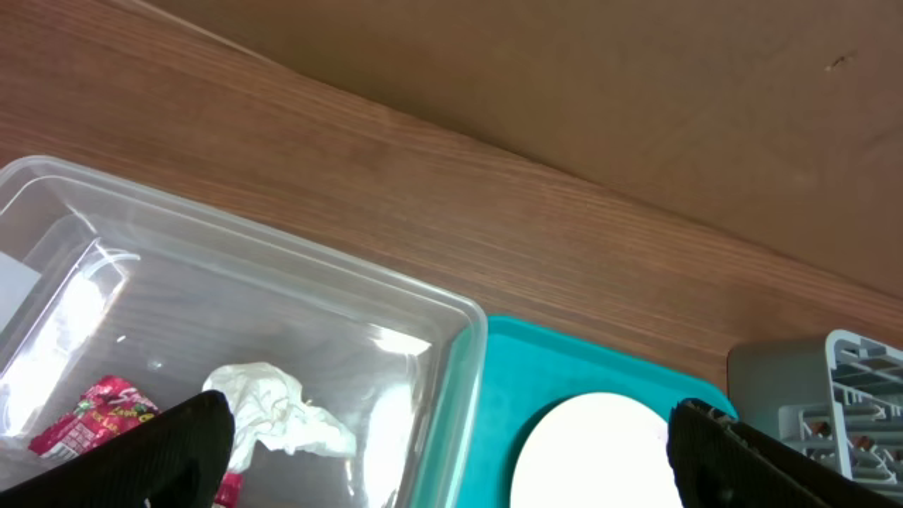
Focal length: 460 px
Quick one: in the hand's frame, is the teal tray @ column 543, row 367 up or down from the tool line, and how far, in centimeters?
Down 21.1 cm
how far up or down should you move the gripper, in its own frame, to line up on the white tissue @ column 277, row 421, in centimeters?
Down 16.8 cm
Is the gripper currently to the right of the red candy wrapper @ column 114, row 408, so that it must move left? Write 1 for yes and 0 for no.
1
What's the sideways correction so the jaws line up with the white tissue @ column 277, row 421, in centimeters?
Left 12.0 cm
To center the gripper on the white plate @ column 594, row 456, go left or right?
Right
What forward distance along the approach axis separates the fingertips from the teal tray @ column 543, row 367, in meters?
0.269 m
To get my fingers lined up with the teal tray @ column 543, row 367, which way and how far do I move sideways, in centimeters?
Right 8.5 cm
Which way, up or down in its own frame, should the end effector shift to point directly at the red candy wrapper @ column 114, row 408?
Down
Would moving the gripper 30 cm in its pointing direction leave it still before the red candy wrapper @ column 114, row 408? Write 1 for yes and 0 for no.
0
